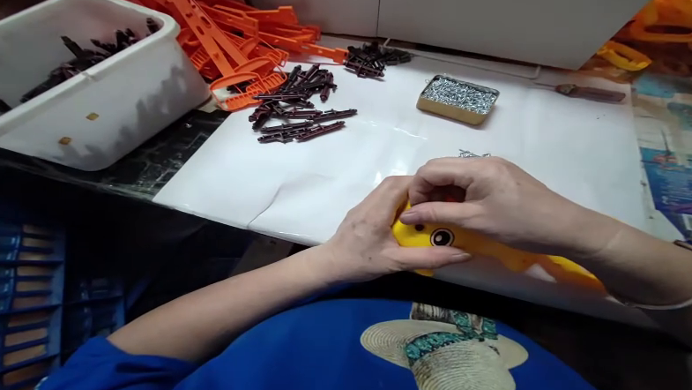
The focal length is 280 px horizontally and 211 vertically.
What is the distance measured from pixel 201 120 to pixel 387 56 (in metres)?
0.292

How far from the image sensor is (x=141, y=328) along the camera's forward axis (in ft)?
0.855

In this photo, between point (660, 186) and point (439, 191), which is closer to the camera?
point (439, 191)

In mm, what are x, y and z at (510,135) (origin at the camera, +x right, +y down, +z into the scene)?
(210, -102, 340)

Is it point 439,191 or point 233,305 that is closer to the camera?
point 439,191

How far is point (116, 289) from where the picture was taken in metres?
0.590

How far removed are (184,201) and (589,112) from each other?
53.4 cm

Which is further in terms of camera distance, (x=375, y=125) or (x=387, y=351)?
(x=375, y=125)

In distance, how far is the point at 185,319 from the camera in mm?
255

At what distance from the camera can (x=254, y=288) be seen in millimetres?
256

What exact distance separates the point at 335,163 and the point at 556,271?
26.5cm

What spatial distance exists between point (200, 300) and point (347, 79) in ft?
1.269

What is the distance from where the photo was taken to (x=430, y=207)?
206 mm

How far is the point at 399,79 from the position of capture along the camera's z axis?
0.381 metres

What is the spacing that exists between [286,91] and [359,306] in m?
0.351

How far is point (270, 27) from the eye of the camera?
36.9cm

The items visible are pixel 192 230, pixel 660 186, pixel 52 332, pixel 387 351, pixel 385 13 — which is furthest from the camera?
pixel 192 230

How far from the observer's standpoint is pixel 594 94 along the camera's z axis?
350 mm

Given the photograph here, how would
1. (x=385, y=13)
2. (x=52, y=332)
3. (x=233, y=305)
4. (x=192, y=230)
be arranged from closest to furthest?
1. (x=233, y=305)
2. (x=385, y=13)
3. (x=52, y=332)
4. (x=192, y=230)

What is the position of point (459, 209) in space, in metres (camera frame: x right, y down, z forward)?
(0.077, 0.012, 0.189)

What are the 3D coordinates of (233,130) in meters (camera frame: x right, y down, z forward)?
(-0.146, -0.113, 0.356)

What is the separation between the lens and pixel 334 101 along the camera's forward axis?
366mm

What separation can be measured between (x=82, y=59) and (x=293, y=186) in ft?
1.092
